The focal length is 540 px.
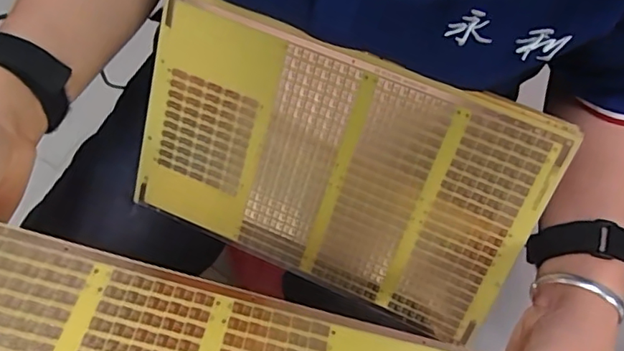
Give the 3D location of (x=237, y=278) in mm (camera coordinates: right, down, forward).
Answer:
(-96, 134, 716)

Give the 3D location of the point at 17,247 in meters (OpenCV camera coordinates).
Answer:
(-0.149, 0.036, 0.282)

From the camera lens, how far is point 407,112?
0.353 metres

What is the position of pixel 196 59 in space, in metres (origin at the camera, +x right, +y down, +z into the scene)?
(-0.082, -0.083, 0.384)

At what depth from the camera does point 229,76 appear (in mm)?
381

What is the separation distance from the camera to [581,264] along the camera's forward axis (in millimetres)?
333

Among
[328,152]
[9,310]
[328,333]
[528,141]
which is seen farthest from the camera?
[328,152]

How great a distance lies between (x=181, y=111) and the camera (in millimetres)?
402

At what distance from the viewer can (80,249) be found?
0.955ft

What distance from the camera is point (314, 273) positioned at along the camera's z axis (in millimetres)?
425

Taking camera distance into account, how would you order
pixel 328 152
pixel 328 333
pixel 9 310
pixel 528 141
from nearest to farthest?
pixel 9 310 → pixel 328 333 → pixel 528 141 → pixel 328 152

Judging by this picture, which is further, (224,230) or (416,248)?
(224,230)

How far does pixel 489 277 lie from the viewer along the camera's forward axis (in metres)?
0.380

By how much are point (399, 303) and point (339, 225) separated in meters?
0.077

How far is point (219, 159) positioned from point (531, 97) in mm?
283

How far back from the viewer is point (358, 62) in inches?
13.77

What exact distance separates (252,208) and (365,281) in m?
0.103

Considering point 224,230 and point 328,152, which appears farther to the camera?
point 224,230

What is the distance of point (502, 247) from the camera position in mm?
367

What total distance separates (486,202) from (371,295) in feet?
0.384

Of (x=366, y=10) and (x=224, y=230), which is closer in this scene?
(x=366, y=10)

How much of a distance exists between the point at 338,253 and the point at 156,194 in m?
0.155

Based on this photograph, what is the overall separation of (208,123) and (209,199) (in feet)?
0.207
